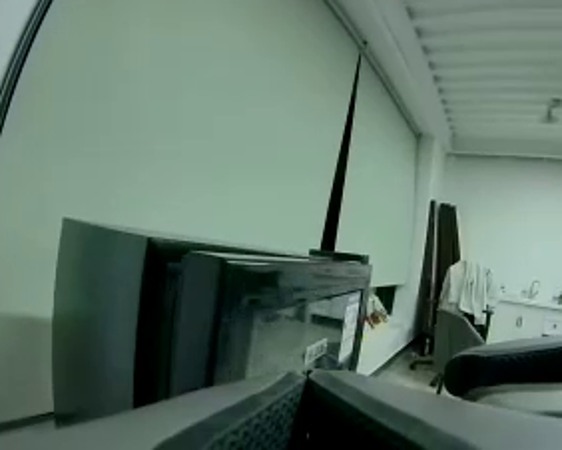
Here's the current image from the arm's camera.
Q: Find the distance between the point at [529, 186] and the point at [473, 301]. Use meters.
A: Approximately 1.971 meters.
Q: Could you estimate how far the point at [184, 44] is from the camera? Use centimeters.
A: Approximately 93.7 centimeters.
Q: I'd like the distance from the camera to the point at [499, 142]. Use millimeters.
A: Approximately 3393 millimeters.
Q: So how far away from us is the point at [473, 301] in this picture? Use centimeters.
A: Approximately 253.1 centimeters.
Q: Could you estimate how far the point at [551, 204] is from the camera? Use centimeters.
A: Approximately 297.1 centimeters.
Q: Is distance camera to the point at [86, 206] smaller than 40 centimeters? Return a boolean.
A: False
